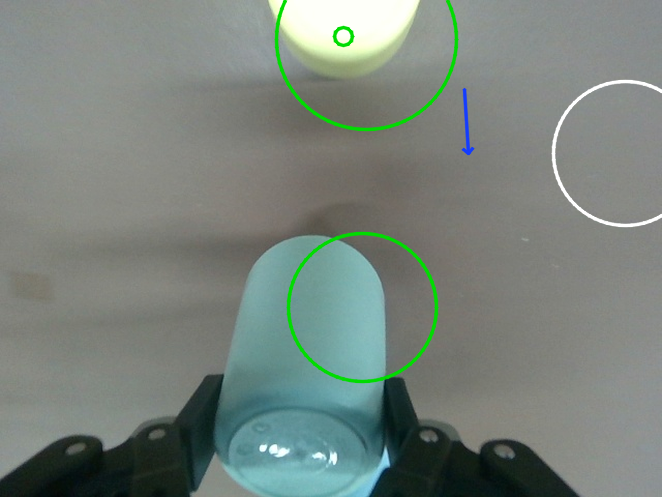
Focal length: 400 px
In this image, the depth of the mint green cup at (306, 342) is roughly 5 in.
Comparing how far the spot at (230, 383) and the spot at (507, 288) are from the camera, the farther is the spot at (507, 288).
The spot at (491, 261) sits 11 in from the camera.
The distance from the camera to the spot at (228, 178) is 10 in.
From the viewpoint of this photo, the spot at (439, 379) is 12 in away.
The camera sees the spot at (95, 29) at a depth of 8 in.
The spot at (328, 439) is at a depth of 5 in.
